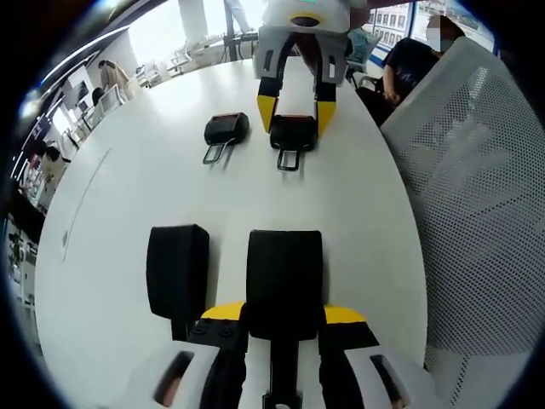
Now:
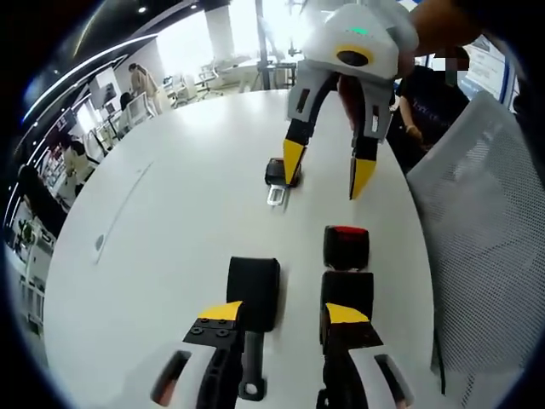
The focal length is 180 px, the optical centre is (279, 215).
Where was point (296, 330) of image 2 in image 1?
hidden
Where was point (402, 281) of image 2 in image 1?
[381, 250]
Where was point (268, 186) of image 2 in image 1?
[209, 145]
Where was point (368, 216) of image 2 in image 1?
[330, 168]
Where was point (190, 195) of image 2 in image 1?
[135, 170]
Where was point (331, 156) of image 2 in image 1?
[287, 109]
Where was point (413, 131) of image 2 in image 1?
[394, 98]
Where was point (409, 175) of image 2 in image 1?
[383, 126]
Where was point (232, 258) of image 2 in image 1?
[153, 227]
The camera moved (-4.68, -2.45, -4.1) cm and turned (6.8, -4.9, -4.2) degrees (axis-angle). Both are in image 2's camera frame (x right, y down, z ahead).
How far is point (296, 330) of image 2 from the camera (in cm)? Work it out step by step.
Match in image 1: hidden, so can't triangulate
Depth by eye ≈ 14.9 cm
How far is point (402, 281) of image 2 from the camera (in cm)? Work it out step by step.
Match in image 1: (381, 250)
Lens distortion: too large to triangulate
Depth by eye ≈ 16.4 cm
